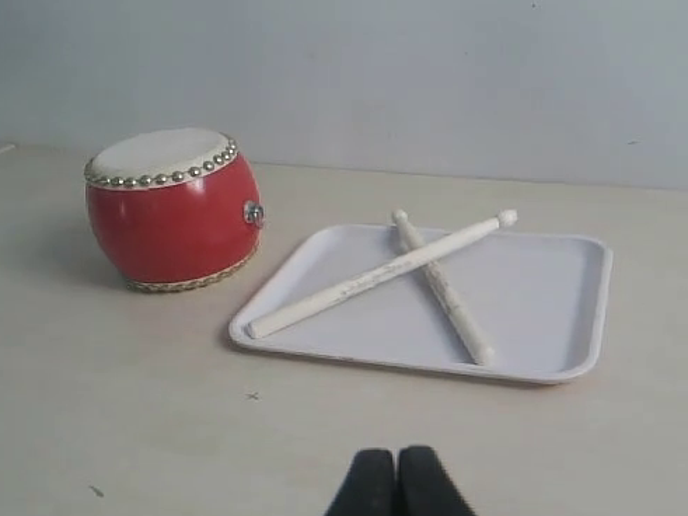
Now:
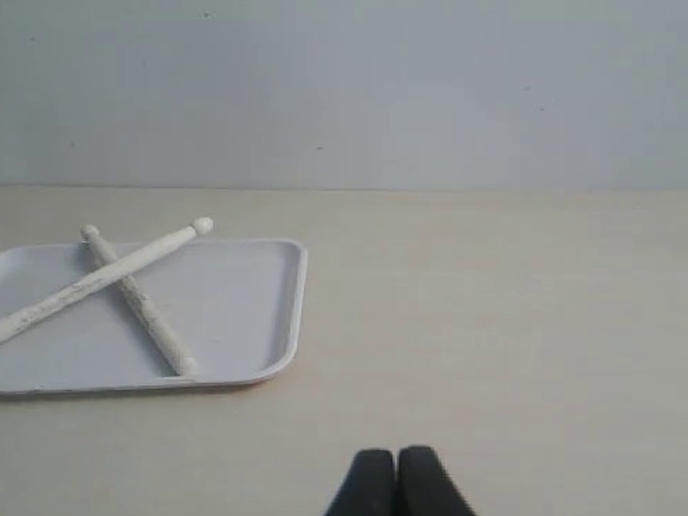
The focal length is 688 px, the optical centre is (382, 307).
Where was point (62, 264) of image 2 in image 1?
[373, 244]
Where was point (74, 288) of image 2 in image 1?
[387, 268]
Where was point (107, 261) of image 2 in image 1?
[415, 246]
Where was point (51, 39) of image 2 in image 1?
[386, 34]
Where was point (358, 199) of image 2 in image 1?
[671, 200]
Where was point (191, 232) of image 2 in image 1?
[495, 223]
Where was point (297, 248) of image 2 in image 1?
[601, 248]
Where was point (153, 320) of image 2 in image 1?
[456, 307]
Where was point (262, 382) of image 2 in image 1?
[561, 384]
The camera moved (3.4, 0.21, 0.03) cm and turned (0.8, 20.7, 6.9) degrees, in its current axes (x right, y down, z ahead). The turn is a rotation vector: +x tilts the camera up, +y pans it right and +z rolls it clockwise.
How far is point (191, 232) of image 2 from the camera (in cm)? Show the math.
Match in image 1: (495, 223)
Lens distortion: small
Without the rotation = (495, 223) rotated by (-0.8, -20.7, -6.9) degrees = (234, 234)
Parallax in x = 234 - 191 = 43 px
Pixels from centre = 234 - 382 = -148 px
Depth = (focal length × move right - pixels from centre × move ahead) / parallax = (688 × 3.4 - (-148) × 0.03) / 43 = (2339.2 - (-4.44)) / 43 = 2343.64 / 43 = 54.5 cm
